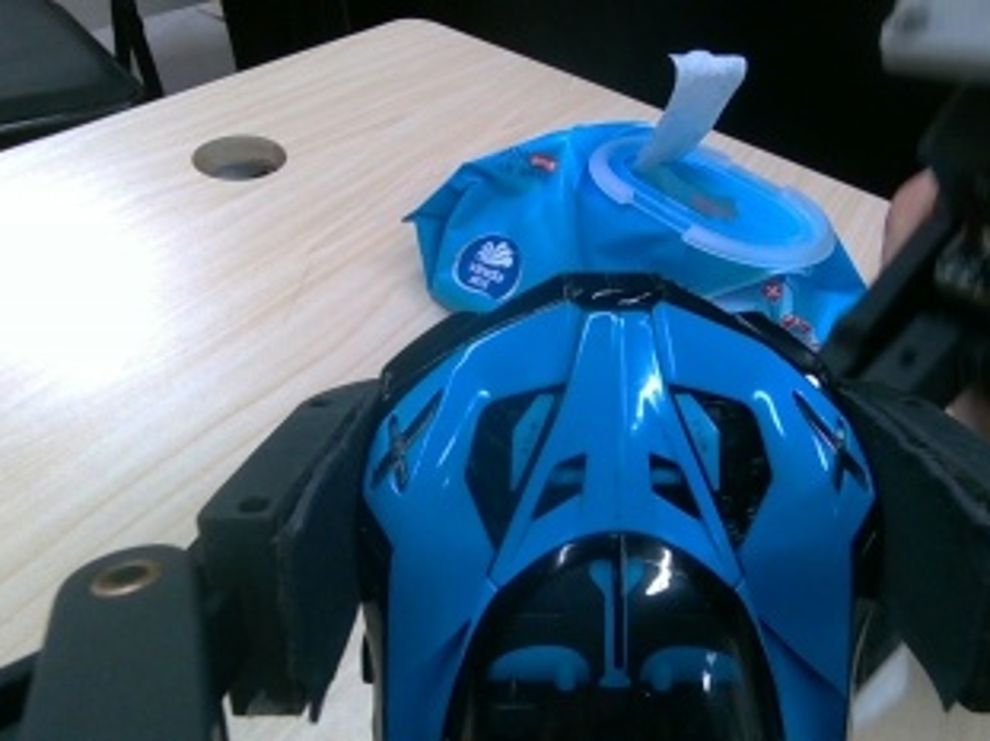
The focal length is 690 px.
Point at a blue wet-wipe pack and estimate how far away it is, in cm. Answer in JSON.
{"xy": [552, 208], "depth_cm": 27.7}
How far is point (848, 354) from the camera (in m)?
0.15
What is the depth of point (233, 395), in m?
0.27
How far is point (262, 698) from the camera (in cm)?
7.0
